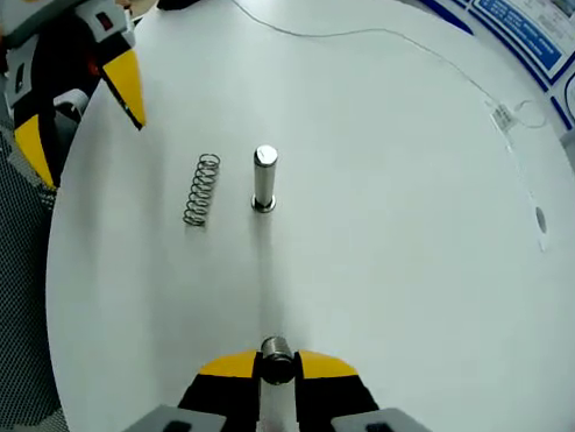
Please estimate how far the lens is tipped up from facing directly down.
about 22°

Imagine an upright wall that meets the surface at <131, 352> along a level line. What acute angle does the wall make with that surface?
about 90°

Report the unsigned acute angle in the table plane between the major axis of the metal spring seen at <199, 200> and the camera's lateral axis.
about 83°

